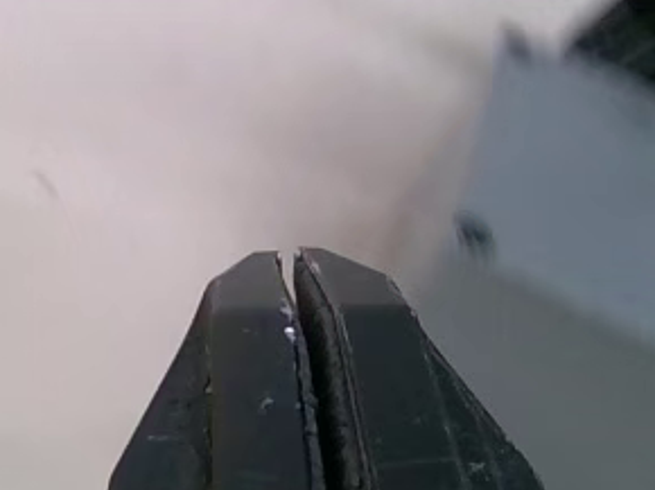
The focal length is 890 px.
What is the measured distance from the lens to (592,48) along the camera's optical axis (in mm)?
242

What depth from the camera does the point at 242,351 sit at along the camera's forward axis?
0.073m

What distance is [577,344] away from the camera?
16.0cm

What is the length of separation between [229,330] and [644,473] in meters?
0.125

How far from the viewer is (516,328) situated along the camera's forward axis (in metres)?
0.161

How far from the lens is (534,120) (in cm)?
18.8

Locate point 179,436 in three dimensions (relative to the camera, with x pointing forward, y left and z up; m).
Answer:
(0.069, 0.012, -0.015)

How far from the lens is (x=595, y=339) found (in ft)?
0.521

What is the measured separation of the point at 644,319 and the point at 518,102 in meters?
0.055

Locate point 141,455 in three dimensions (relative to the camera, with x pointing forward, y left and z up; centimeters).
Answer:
(6.8, 1.4, -1.6)

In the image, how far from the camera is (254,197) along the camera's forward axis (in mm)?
210

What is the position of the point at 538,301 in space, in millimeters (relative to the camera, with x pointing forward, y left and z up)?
(157, -35, -9)

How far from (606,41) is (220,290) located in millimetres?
187

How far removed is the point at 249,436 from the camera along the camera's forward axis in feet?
0.215

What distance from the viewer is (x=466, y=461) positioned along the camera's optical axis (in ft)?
0.219
